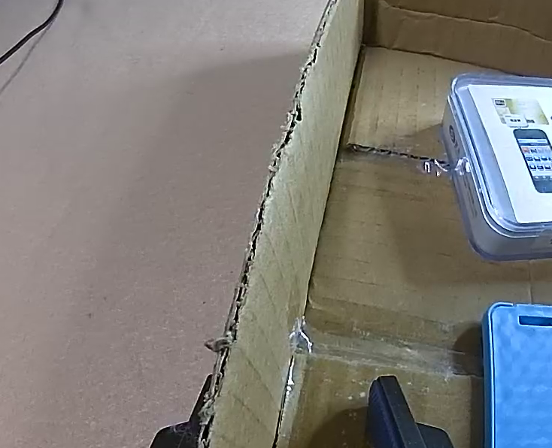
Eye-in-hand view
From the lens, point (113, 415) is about 132 millimeters away.
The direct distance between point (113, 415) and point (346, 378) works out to 75 millimeters.
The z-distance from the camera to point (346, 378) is 131 millimeters.
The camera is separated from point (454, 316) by 141 millimeters.
